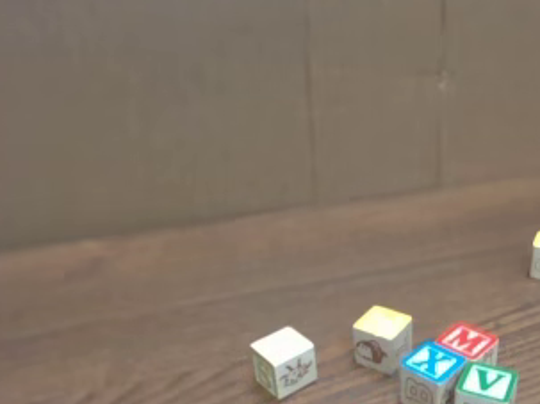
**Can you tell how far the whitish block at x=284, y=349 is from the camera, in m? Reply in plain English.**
The whitish block at x=284, y=349 is at a depth of 0.362 m.

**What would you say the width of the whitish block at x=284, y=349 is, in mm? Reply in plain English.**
The whitish block at x=284, y=349 has a width of 42 mm.

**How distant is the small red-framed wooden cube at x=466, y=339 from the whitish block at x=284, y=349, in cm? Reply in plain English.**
A straight line from the whitish block at x=284, y=349 to the small red-framed wooden cube at x=466, y=339 would be 11.4 cm long.

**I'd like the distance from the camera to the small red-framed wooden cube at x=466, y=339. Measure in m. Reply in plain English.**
From the lens, the small red-framed wooden cube at x=466, y=339 is about 0.364 m away.

